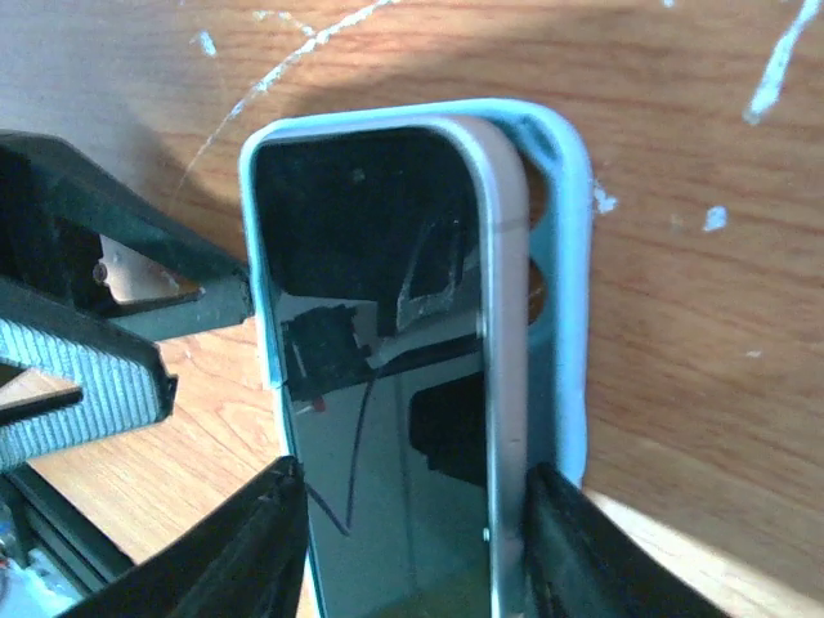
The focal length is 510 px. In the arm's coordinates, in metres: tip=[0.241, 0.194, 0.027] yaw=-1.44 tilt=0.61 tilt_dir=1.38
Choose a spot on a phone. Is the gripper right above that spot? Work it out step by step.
Phone: at (388, 224)
Going straight down, the gripper lands at: (431, 466)
Offset right in the picture ≈ -0.010 m
Offset up in the picture ≈ 0.047 m
Picture right, in the arm's axes = (cos(yaw), sin(yaw)) = (cos(-1.44), sin(-1.44)) = (0.130, -0.991)
Picture up, in the arm's axes = (-sin(yaw), cos(yaw)) = (0.991, 0.130)
Move = offset right × picture right + offset up × picture up = -0.010 × (0.130, -0.991) + 0.047 × (0.991, 0.130) = (0.045, 0.016) m
Goal = tip + move = (0.241, 0.194) + (0.045, 0.016) = (0.286, 0.210) m
Length of the move = √(0.045² + 0.016²) = 0.048 m
Lined up (within 0.02 m)? 0.048 ≥ 0.02, so no
